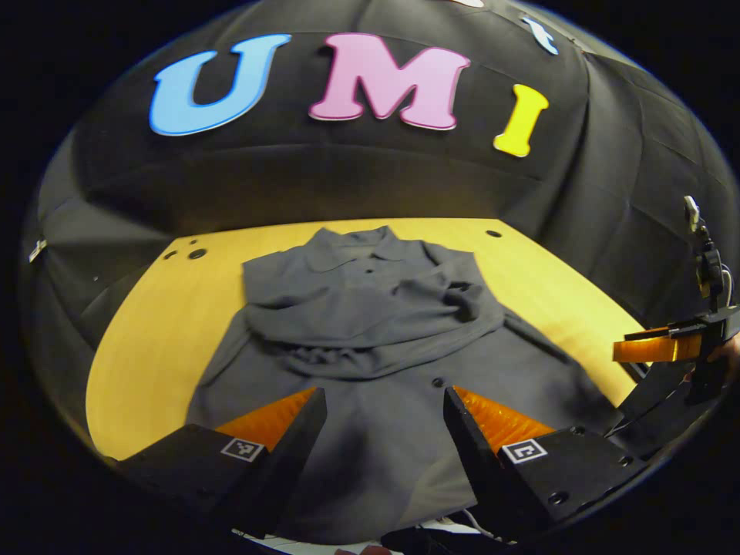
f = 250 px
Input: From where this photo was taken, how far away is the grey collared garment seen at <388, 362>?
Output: around 25.7 cm
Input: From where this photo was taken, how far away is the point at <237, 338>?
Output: around 29.1 cm
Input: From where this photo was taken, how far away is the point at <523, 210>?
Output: around 74.9 cm
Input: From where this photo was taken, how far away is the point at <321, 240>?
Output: around 55.4 cm
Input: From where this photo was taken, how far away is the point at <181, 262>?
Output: around 48.2 cm
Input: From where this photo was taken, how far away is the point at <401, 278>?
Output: around 43.7 cm
